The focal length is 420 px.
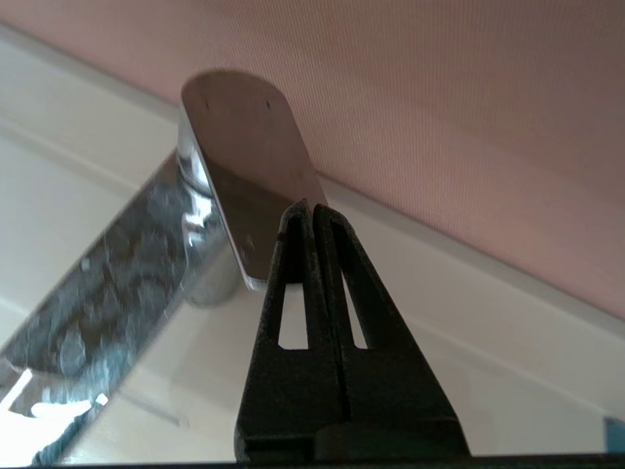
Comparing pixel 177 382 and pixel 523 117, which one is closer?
pixel 523 117

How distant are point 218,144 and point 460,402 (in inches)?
8.97

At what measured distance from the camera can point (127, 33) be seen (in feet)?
0.741

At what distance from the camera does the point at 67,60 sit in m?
0.245

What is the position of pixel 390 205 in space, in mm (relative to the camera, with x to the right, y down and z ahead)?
(46, -17, 249)

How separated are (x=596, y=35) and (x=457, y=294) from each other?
0.492ft

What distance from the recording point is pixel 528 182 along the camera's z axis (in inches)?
8.18

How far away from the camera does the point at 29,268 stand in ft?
0.836

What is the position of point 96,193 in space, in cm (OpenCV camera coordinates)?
(-16.1, -3.0, 29.7)

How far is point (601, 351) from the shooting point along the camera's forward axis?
247 millimetres

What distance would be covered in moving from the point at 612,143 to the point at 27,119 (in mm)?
362

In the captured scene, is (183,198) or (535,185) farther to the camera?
(535,185)

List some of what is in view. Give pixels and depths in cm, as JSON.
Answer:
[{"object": "faucet", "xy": [249, 170], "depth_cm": 13.8}]

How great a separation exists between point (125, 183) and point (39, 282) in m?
0.094

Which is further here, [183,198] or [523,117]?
[523,117]

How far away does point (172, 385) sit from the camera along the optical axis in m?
0.243

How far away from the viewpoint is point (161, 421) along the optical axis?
0.245 metres

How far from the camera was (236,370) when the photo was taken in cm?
25.8
